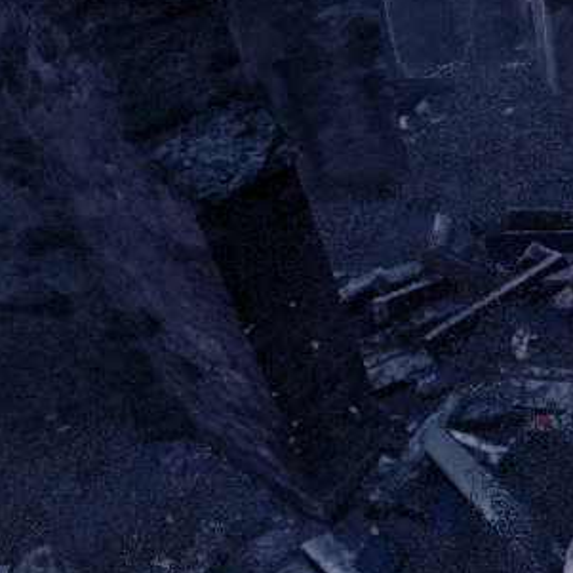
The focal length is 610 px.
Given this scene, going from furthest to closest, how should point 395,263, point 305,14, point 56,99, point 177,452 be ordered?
point 305,14, point 395,263, point 177,452, point 56,99

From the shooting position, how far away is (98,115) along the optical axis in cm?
295

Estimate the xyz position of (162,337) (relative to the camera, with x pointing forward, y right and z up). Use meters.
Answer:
(3.93, -0.78, -0.33)

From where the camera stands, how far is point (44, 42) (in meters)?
2.97

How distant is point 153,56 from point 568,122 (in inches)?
247

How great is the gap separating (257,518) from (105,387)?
65.7 inches

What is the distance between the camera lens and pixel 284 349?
124 inches

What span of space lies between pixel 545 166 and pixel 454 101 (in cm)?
344

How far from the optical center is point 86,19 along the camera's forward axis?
100 inches

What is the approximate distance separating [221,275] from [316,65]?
5278mm

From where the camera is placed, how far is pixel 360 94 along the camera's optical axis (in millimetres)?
7469

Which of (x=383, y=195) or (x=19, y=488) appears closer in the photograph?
(x=19, y=488)

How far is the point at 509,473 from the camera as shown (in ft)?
10.6

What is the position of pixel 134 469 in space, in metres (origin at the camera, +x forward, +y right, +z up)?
(4.50, -1.10, -1.34)

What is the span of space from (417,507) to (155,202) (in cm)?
208

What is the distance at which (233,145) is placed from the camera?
2831 millimetres

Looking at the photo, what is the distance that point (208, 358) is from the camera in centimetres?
353

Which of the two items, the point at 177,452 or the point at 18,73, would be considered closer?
the point at 18,73

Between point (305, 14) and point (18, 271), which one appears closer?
point (18, 271)

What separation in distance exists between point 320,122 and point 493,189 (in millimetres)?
2518

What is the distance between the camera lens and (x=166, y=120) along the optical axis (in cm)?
276

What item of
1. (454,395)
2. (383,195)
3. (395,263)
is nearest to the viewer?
(454,395)

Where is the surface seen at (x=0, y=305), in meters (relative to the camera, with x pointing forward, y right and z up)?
(4.55, -2.07, -0.14)
